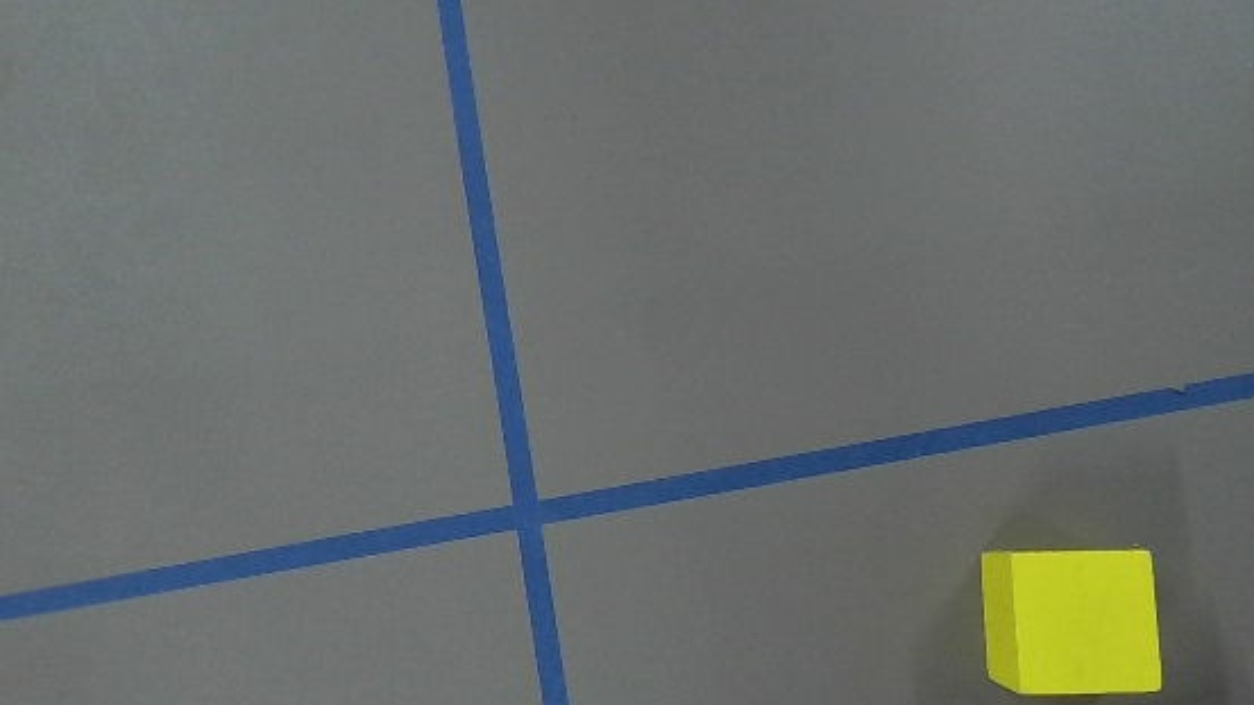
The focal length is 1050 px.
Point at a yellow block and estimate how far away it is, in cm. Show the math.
Position in the image: (1071, 622)
Opposite edges: (1070, 552), (1072, 693)
Size in the image = sqrt((1072 - 1070)**2 + (693 - 552)**2) = 141 px
Real size ~ 4.8 cm
Depth = focal length * real size / size in the image = 1050 * 4.8 / 141 = 35.7 cm
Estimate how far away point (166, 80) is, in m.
0.450
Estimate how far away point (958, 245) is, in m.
0.435
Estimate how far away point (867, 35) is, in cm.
44.5
